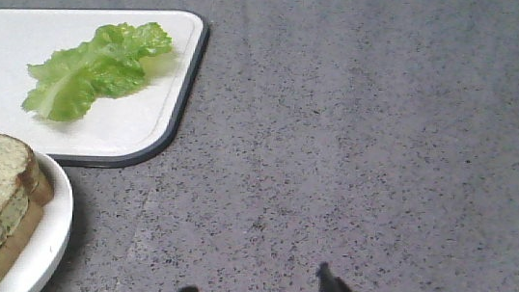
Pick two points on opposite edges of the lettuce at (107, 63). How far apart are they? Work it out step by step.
Real span ≈ 14.5 cm
Endpoints: (22, 106), (166, 34)
Span in the image = √((166 - 22)² + (106 - 34)²) = 161 px
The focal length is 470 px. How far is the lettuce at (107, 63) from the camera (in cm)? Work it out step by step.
Depth = focal length · real span / span in the image = 470 · 14.5 / 161 = 42.3 cm
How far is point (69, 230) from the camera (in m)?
0.311
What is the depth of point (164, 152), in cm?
38.3
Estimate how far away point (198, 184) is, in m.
0.356
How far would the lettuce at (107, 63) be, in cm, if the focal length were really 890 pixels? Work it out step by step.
Depth = focal length · real span / span in the image = 890 · 14.5 / 161 = 80.2 cm
